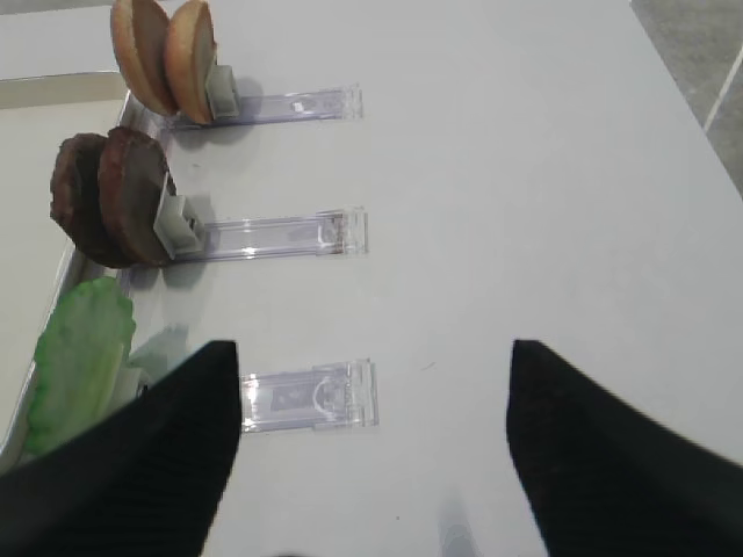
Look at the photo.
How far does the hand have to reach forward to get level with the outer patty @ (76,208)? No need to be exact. approximately 9 inches
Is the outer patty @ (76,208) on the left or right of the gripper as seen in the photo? left
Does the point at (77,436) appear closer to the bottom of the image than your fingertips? yes
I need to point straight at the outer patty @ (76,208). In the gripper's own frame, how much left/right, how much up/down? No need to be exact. left 7 inches, down 1 inch
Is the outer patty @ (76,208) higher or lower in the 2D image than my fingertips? higher
